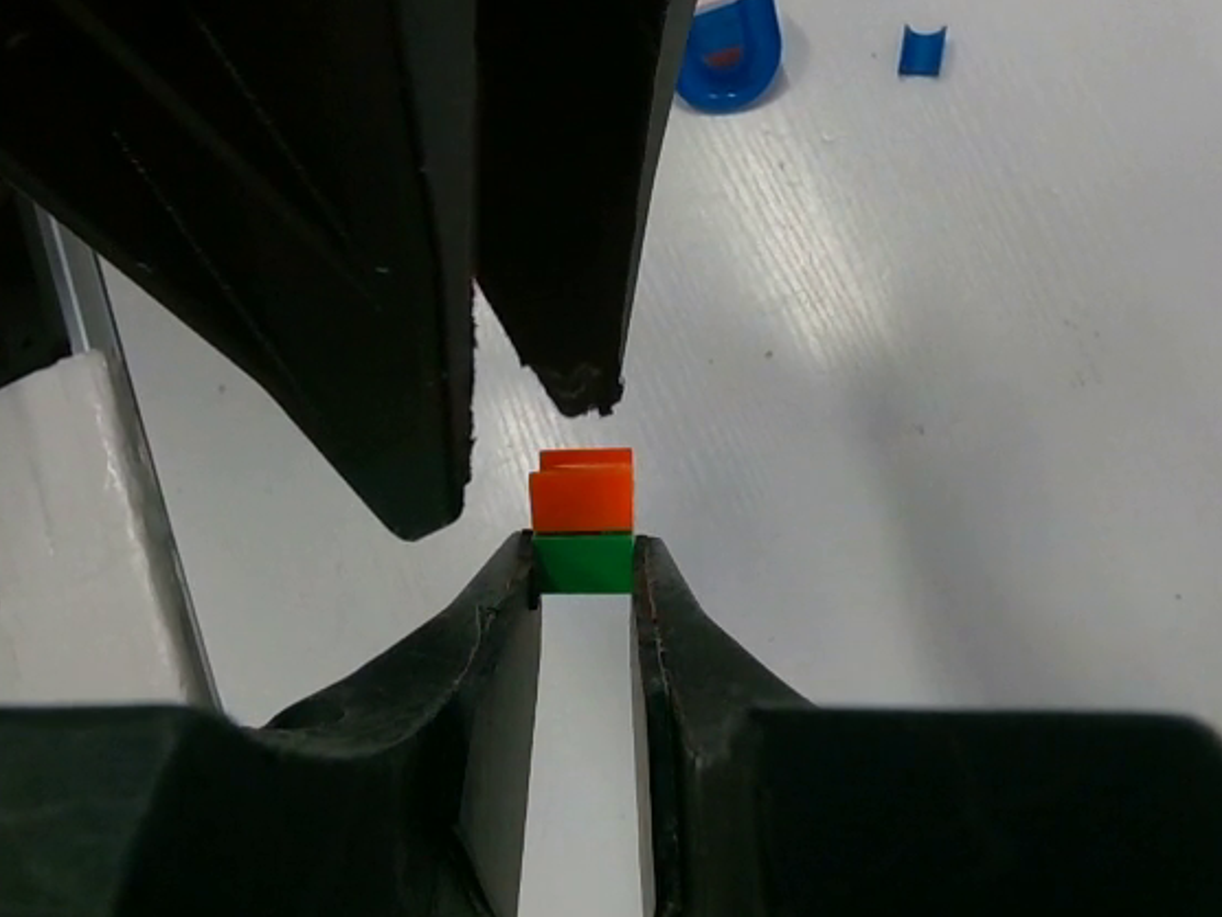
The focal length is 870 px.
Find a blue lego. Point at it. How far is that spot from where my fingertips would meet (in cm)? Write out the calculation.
Where the fingertips would meet: at (585, 554), depth ≈ 14.9 cm
Blue lego: at (733, 55), depth ≈ 34.2 cm
Ahead = object depth - fingertip depth = 34.2 - 14.9 = 19.3 cm
Right of the fingertips ≈ 5.2 cm
Down from the fingertips ≈ -17.4 cm
Total distance = √(ahead² + right² + down²) = √(19.3² + 5.2² + (-17.4)²) = 26.5 cm
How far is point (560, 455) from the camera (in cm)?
14.4
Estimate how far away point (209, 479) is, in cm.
39.7
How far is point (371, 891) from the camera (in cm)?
4.2
